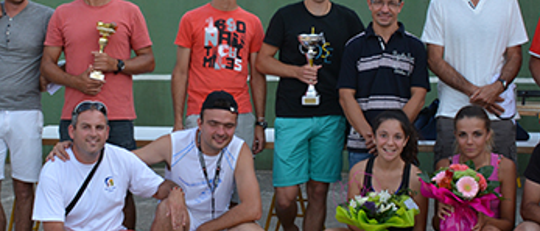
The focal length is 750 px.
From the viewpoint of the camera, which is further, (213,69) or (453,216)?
(213,69)

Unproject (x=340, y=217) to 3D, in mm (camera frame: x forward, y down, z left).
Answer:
(3773, 515, -353)

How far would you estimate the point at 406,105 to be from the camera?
4.30m

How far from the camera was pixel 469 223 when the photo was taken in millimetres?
3709

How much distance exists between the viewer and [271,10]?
835cm

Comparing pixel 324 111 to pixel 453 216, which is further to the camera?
pixel 324 111

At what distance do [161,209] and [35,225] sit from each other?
194 centimetres

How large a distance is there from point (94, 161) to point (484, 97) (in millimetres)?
2216

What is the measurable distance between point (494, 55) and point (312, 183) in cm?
131

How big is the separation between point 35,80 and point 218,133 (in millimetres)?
1357

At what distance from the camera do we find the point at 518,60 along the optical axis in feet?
14.7

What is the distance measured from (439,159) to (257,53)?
1.29 meters

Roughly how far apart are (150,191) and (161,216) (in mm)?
200

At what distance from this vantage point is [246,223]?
415 centimetres

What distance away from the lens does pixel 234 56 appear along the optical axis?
182 inches

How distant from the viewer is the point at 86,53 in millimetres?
4523

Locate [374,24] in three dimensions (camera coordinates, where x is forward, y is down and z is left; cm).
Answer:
(437, -53, -60)

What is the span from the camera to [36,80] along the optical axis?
463 centimetres

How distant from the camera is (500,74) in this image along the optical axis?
443cm

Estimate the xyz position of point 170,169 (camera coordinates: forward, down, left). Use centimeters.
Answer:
(428, 31, 57)
